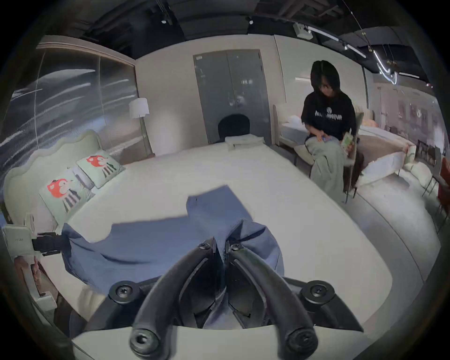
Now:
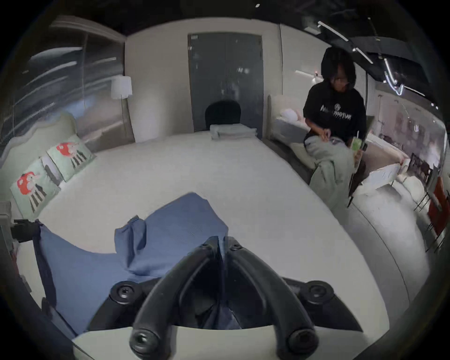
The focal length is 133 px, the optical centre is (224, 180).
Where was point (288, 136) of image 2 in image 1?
[294, 140]
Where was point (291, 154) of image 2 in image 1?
[296, 155]
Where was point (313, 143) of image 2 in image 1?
[312, 143]
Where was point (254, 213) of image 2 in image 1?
[266, 191]
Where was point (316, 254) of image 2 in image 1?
[307, 210]
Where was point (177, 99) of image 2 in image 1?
[190, 115]
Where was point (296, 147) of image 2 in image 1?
[300, 148]
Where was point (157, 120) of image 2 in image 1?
[174, 136]
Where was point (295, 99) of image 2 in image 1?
[298, 105]
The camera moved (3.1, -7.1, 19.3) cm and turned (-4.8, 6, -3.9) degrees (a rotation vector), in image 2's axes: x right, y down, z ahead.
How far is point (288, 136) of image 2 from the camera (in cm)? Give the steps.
In image 1: (294, 140)
Lens distortion: too large to triangulate
Depth by eye ≈ 190.4 cm
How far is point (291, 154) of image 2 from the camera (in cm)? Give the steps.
In image 1: (296, 155)
Lens distortion: too large to triangulate
Depth by eye ≈ 98.8 cm
